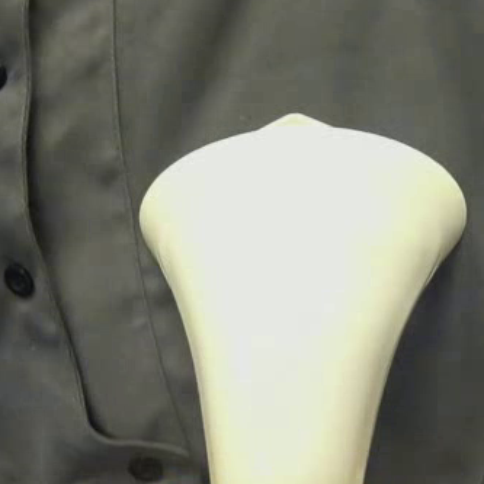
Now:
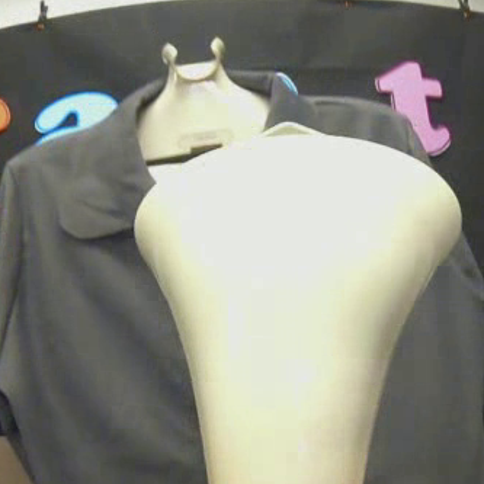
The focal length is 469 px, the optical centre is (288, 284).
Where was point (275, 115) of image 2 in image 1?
out of view
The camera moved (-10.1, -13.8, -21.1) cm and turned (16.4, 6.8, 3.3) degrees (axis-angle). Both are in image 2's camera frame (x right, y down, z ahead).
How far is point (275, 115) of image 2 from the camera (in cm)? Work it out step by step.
Match in image 1: out of view, so can't triangulate
Depth by eye ≈ 40.1 cm
